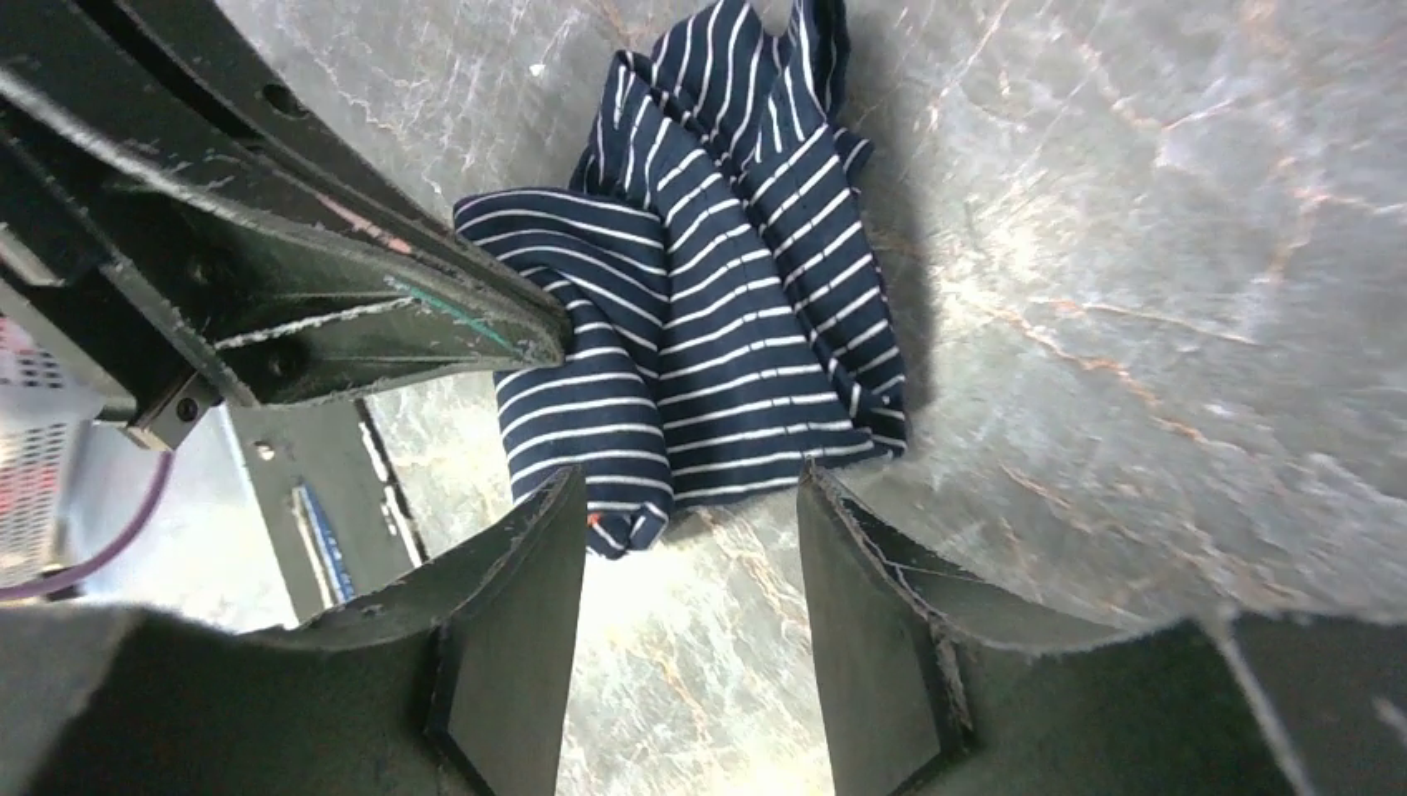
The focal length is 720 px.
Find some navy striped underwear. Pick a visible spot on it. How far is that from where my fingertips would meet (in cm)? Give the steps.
Where the fingertips would meet: pixel (692, 481), depth: about 15.0 cm
Navy striped underwear: pixel (696, 249), depth: about 17.3 cm
Ahead = object depth - fingertip depth = 17.3 - 15.0 = 2.3 cm
Right of the fingertips: about 0.1 cm
Down from the fingertips: about -5.3 cm
Distance = sqrt(ahead^2 + right^2 + down^2) = sqrt(2.3^2 + 0.1^2 + (-5.3)^2) = 5.8 cm
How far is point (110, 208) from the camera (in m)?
0.141
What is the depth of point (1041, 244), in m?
0.140
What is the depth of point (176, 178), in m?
0.134
